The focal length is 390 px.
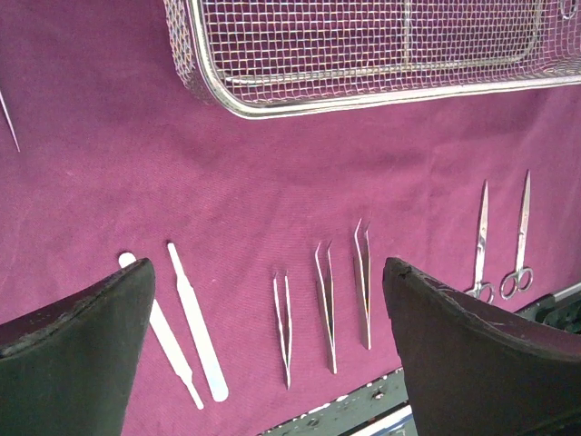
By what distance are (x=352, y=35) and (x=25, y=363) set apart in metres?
0.263

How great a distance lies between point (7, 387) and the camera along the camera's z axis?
64mm

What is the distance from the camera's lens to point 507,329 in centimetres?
8.1

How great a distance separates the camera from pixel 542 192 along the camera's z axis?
413 millimetres

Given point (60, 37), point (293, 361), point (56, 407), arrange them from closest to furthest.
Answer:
point (56, 407) → point (60, 37) → point (293, 361)

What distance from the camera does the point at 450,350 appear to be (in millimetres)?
95

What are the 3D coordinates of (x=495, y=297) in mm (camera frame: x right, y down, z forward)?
(214, 83, 416)

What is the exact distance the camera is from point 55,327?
81mm

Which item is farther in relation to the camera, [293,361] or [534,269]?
[534,269]

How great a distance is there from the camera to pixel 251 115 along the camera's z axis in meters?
0.170

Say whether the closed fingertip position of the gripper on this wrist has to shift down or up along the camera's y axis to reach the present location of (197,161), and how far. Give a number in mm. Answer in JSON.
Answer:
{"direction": "up", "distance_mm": 52}

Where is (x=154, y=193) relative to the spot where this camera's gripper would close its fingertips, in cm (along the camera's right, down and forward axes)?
(-7.1, -3.2, 7.5)

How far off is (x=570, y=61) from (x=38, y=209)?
1.426ft

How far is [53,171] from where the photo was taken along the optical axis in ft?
0.643

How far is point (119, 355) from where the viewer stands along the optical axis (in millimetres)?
112

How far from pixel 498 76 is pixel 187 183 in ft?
0.925

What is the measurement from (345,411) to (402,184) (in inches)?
8.01

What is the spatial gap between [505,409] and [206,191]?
0.643ft

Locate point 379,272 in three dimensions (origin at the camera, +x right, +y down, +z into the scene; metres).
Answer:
(0.072, 0.045, 0.324)

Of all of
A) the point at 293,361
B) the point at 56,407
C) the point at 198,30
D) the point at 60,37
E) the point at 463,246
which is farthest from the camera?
the point at 463,246

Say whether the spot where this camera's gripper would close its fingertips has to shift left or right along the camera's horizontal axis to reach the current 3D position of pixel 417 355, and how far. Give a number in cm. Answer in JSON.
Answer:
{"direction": "right", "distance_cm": 4.6}

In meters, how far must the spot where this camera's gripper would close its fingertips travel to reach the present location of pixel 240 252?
0.113

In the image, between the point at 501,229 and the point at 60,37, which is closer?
the point at 60,37

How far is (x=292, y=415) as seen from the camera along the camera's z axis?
12.35 inches

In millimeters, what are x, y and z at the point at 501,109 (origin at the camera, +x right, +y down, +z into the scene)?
(187, -97, 354)

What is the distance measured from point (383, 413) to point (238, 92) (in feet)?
1.046

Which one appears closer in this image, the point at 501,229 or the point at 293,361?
the point at 293,361
